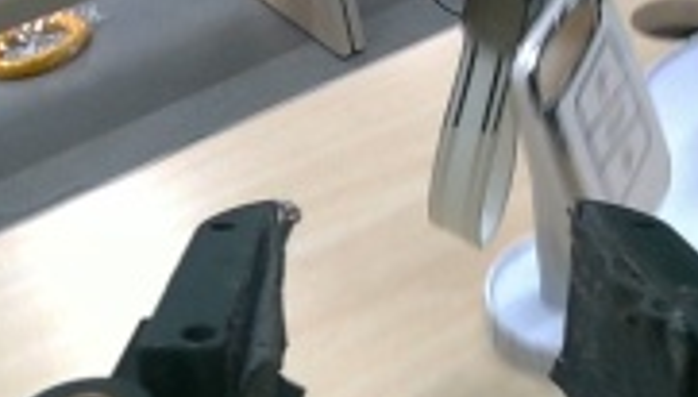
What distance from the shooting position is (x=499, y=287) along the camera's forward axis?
0.940 ft

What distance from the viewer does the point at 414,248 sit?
0.334 metres

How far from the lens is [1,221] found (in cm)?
156.1

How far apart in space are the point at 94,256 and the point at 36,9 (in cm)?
119.9

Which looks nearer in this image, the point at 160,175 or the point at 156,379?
the point at 156,379

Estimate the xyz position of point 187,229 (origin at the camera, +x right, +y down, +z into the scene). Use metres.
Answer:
(-0.072, 0.014, 0.374)

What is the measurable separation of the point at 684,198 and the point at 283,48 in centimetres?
164.1

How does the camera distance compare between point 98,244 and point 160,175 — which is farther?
point 160,175

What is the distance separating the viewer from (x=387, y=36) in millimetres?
1809

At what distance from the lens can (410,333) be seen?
29.9 cm

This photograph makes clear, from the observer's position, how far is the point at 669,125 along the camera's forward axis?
336mm

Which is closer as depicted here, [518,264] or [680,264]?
[680,264]

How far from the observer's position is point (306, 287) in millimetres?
329

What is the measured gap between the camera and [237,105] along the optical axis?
172.4cm

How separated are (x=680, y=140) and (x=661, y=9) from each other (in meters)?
0.141

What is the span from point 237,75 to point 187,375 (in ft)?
5.895

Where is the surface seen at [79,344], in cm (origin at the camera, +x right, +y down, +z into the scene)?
(-10.6, 5.8, 33.1)
